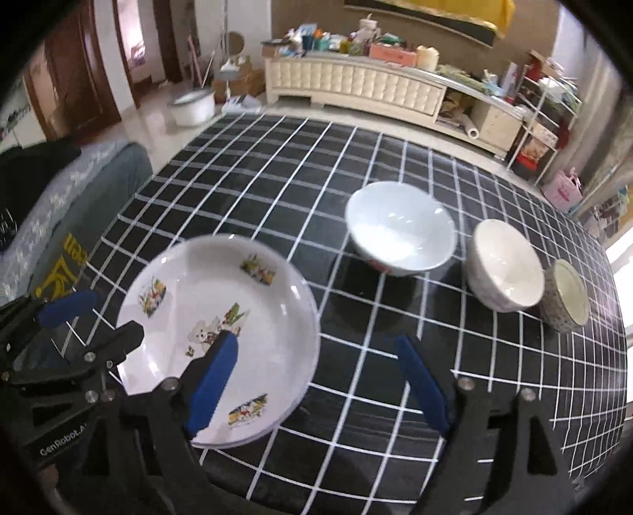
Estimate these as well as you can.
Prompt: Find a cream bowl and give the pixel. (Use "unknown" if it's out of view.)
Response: (x=506, y=266)

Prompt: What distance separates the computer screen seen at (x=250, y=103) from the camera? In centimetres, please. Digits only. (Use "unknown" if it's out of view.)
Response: unknown

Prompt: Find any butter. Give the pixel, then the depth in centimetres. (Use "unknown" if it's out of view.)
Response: unknown

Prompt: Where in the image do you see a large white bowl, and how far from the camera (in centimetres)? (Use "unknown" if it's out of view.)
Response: (x=400, y=234), 26.0 centimeters

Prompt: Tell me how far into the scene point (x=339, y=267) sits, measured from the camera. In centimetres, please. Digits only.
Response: 25.5

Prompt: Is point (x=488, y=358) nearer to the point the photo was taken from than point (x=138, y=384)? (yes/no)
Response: no

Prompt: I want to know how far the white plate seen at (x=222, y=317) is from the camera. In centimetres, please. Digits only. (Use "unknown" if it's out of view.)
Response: 19.9

